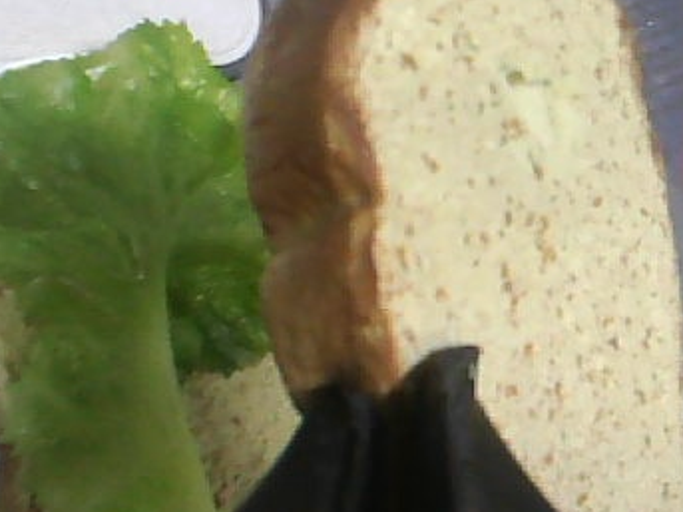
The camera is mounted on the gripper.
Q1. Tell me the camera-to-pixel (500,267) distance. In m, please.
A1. about 0.132 metres

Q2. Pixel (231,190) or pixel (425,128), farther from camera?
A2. pixel (231,190)

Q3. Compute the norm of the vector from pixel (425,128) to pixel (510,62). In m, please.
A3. about 0.021 metres

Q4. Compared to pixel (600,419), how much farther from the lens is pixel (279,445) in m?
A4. about 0.144 metres

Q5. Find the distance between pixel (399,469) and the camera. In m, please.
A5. about 0.115 metres

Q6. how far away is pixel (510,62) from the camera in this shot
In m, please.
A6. about 0.135 metres

